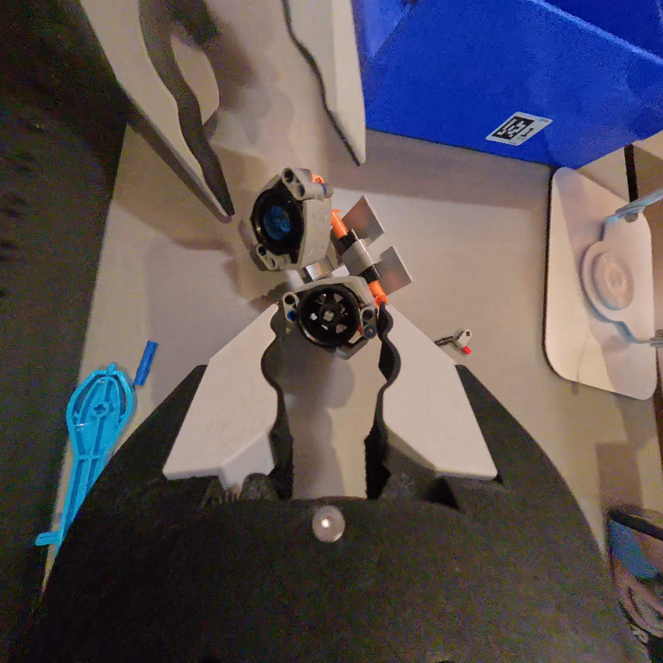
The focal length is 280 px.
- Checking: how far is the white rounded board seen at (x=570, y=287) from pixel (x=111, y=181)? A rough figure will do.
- 0.38 m
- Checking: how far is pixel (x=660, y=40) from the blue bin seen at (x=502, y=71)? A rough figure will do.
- 0.21 m
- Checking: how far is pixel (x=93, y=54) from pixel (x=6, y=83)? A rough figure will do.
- 0.04 m
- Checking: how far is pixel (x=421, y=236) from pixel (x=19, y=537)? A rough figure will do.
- 0.29 m
